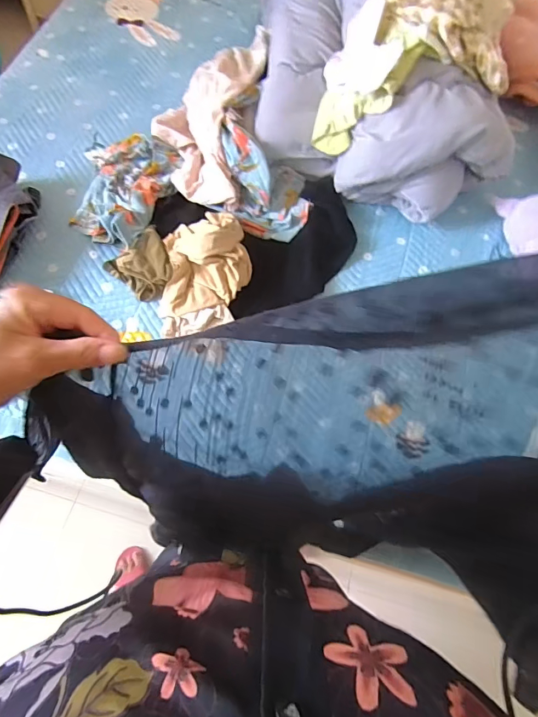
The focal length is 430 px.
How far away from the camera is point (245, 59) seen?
3.729 ft

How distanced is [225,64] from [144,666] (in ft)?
4.27

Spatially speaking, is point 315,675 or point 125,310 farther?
point 125,310

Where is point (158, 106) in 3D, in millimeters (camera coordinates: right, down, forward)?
(-337, -756, 1272)

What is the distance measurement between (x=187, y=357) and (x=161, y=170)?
53.2 centimetres

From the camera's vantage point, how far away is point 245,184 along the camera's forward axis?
104.3cm

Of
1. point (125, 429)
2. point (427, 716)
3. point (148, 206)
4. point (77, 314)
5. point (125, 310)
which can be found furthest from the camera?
point (148, 206)

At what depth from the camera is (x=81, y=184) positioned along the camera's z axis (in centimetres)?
108.2

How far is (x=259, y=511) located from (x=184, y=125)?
1.00 meters

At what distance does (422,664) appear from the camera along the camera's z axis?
0.690 feet

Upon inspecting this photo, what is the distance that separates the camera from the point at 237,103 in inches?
41.96

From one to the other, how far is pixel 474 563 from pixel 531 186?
1.16 metres

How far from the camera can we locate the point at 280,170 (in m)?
1.10

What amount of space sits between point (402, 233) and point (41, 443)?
103.8cm

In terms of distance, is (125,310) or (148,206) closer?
(125,310)

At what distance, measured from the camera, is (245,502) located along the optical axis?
0.78m

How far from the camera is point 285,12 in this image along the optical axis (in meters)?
1.04

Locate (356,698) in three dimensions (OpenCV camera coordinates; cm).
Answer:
(3.7, 14.8, 18.7)

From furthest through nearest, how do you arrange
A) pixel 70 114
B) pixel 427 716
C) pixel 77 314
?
pixel 70 114 → pixel 77 314 → pixel 427 716

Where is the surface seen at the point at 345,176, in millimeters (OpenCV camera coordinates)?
(182, -441, 1056)

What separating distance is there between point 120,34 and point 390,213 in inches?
41.16

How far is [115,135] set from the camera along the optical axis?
1192mm
